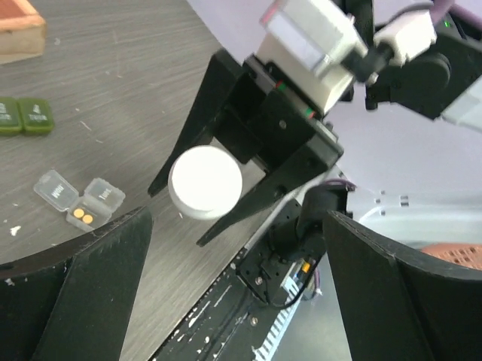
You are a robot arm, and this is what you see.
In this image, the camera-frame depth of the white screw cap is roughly 17.9 cm.
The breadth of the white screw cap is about 4.4 cm.
